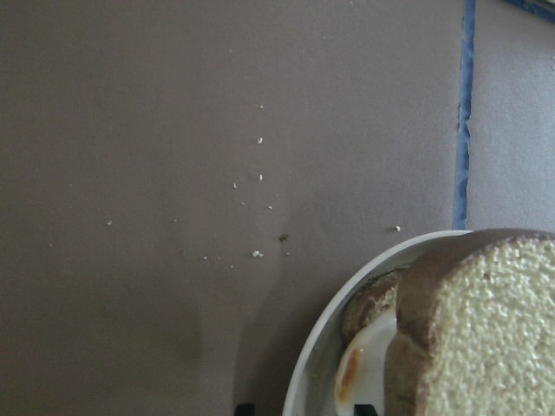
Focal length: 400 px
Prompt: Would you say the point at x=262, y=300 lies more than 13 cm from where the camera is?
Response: yes

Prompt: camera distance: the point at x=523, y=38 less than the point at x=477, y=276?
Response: no

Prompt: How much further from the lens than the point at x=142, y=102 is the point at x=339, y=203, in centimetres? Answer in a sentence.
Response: Relative to the point at x=142, y=102, the point at x=339, y=203 is further back by 2.9 cm.

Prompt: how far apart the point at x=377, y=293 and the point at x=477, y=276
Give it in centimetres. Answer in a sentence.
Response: The estimated distance from the point at x=477, y=276 to the point at x=377, y=293 is 4.9 cm.

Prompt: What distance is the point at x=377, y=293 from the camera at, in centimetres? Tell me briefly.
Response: The point at x=377, y=293 is at a depth of 18.7 cm.

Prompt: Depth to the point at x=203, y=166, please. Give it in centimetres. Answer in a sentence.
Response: The photo places the point at x=203, y=166 at a depth of 19.4 cm.

